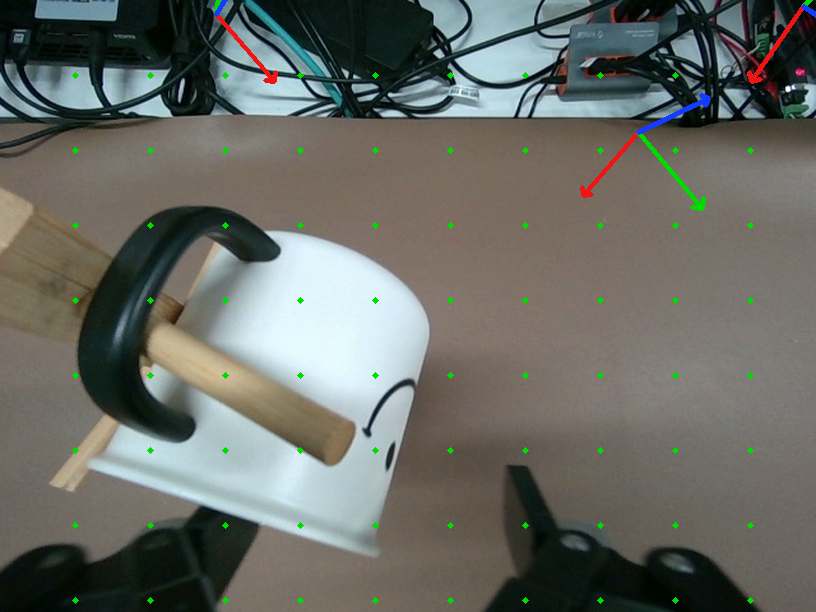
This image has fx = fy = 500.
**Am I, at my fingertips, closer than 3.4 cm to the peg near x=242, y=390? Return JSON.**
{"answer": false}

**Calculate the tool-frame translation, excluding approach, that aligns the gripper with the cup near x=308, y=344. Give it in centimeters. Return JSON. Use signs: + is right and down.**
{"right_cm": -1.9, "down_cm": -5.5}

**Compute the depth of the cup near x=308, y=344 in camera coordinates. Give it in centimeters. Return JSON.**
{"answer_cm": 13.8}

